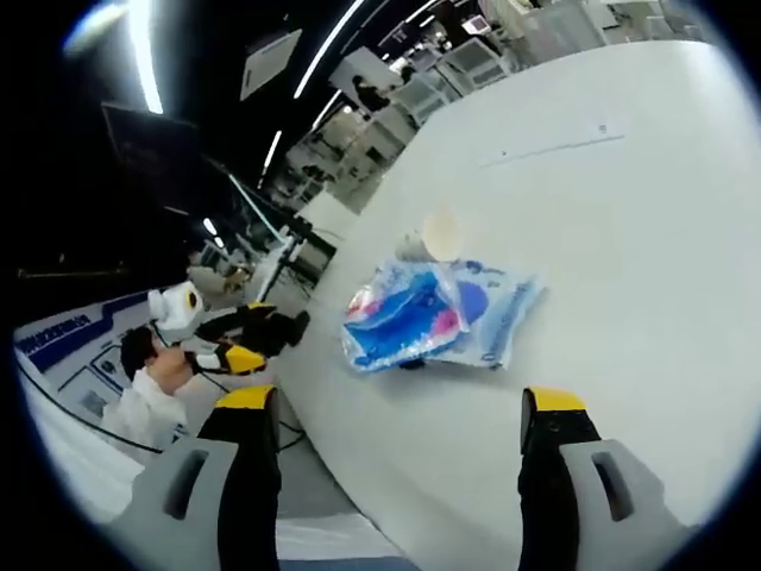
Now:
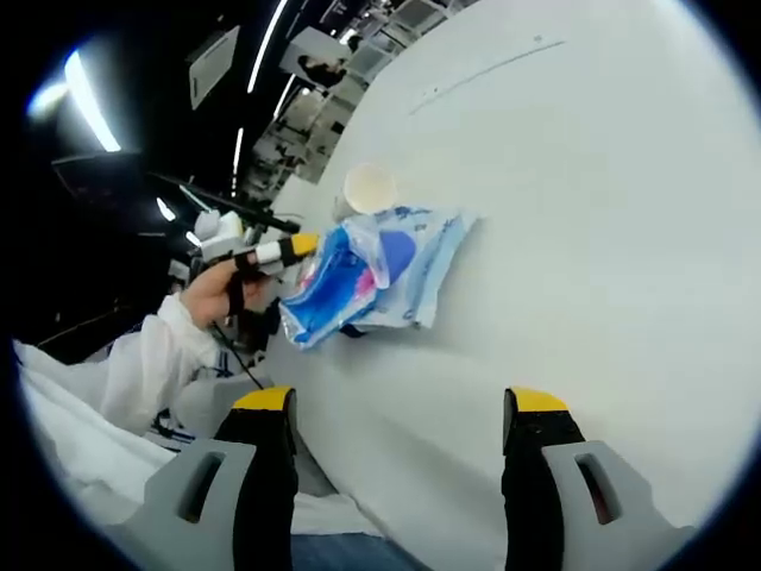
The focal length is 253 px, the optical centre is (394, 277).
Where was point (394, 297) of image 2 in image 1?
[469, 341]
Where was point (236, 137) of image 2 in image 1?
[272, 138]
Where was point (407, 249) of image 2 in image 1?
[481, 301]
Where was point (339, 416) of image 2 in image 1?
[375, 439]
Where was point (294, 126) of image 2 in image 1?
[329, 141]
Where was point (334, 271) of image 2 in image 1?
[412, 308]
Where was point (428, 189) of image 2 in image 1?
[496, 250]
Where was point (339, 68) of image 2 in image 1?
[385, 95]
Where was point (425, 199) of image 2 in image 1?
[492, 258]
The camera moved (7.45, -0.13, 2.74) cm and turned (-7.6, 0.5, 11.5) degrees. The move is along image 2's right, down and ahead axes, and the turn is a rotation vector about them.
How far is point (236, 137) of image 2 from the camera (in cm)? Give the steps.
Match in image 1: (272, 138)
Lens distortion: too large to triangulate
Depth by eye ≈ 367.5 cm
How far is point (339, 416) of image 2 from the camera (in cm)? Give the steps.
Match in image 1: (375, 439)
Lens distortion: too large to triangulate
Depth by eye ≈ 25.6 cm
